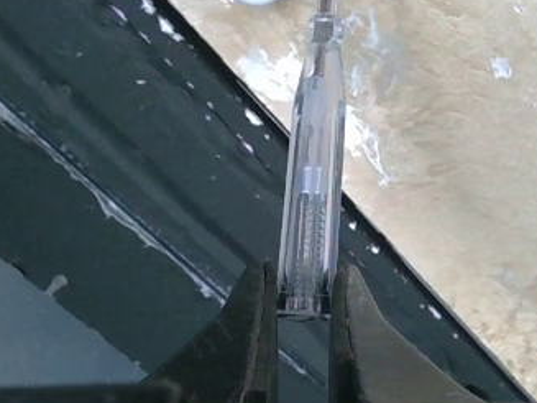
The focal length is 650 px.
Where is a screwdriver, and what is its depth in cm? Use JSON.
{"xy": [307, 259], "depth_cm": 13.2}
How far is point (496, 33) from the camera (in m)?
0.215
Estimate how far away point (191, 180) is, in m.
0.233
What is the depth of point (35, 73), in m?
0.212
